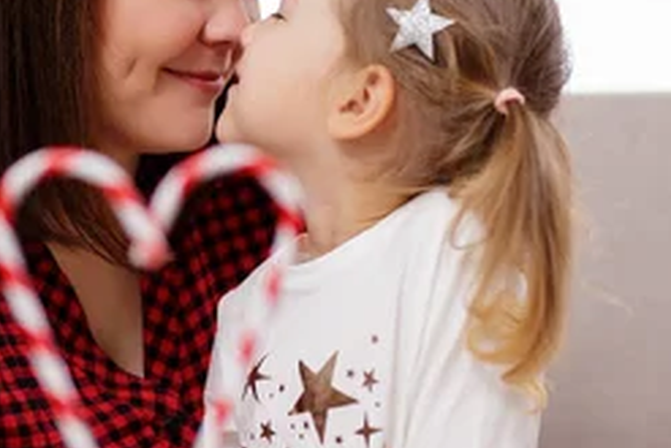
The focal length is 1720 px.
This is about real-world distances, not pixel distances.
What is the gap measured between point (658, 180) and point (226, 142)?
2.71ft

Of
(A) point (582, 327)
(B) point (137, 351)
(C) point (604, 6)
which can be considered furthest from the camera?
(C) point (604, 6)

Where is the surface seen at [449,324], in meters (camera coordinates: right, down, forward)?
(0.09, 0.08, 1.38)

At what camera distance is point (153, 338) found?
64.1 inches

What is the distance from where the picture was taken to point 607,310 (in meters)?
2.20

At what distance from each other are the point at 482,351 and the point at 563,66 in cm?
33

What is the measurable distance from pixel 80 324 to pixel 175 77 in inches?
9.6

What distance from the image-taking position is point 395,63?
1464mm

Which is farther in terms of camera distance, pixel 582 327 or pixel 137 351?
pixel 582 327

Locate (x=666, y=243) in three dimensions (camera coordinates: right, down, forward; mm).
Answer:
(415, 23, 2203)

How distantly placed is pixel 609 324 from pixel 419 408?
2.84 feet

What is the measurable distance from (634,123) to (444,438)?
1.02 meters

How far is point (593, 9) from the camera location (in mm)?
4106

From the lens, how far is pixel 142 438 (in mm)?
1537

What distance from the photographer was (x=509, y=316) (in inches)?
52.9

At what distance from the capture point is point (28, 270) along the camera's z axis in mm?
1542

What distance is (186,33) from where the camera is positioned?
1.50 metres

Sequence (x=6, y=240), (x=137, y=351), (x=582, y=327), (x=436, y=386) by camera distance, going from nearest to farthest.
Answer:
1. (x=6, y=240)
2. (x=436, y=386)
3. (x=137, y=351)
4. (x=582, y=327)

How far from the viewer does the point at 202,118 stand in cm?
155

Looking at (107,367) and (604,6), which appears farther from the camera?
(604,6)

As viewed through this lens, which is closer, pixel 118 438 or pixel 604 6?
pixel 118 438

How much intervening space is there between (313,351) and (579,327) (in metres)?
0.81

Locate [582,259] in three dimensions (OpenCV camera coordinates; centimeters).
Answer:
(31, 4, 220)
